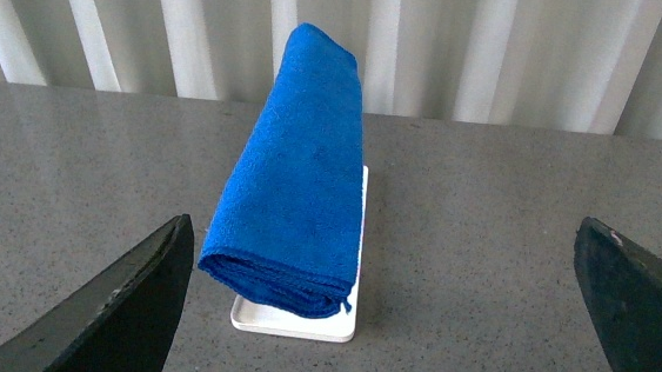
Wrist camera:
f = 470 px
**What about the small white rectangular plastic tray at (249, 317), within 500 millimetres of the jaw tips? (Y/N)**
Y

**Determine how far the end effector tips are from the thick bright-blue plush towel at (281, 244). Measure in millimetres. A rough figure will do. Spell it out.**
two hundred millimetres

